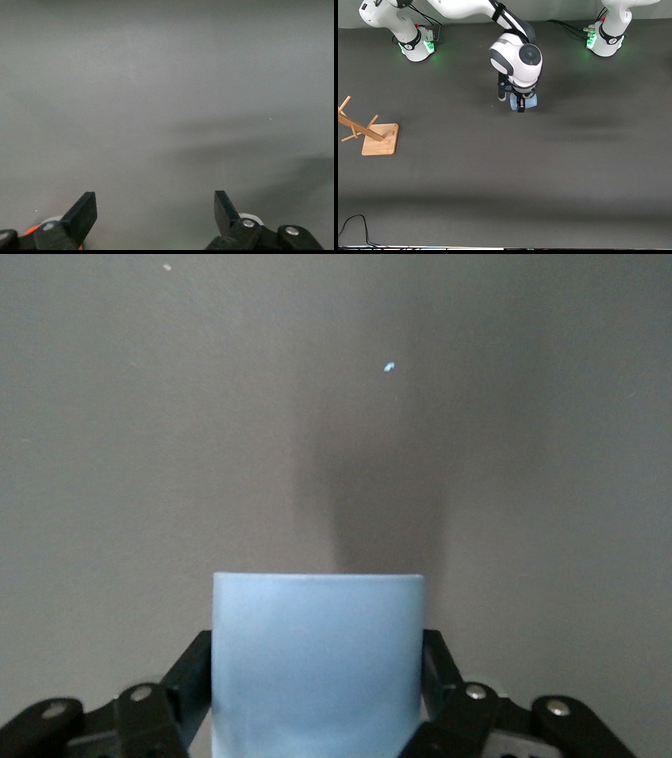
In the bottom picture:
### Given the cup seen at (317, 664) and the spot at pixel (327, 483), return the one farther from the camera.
Probably the spot at pixel (327, 483).

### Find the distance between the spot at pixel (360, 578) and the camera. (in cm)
It's 12.4 cm away.

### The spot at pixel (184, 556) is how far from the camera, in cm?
The depth is 26.6 cm.

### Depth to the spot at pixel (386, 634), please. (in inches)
It's 5.0 in away.

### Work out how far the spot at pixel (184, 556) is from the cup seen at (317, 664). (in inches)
Estimated: 6.8 in.

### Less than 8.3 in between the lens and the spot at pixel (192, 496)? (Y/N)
N.

